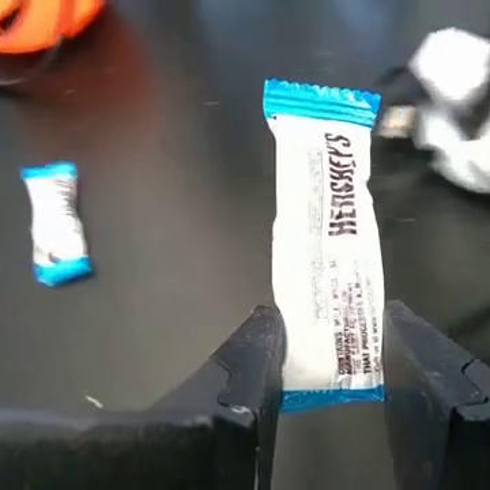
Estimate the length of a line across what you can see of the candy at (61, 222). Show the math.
Actual size ≈ 3.5 cm
Edge pixels: (31, 228), (79, 220)
Apparent size = √((79 − 31)² + (228 − 220)²) = 49 px
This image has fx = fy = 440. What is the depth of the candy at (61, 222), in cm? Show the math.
Distance from the camera = focal length × actual size / apparent size = 440 × 3.5 / 49 = 31.4 cm
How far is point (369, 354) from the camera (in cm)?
8.9
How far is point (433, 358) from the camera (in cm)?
7.3
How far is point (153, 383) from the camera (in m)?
0.271
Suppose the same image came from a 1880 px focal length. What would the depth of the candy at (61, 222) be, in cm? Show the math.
Distance from the camera = focal length × actual size / apparent size = 1880 × 3.5 / 49 = 134.3 cm
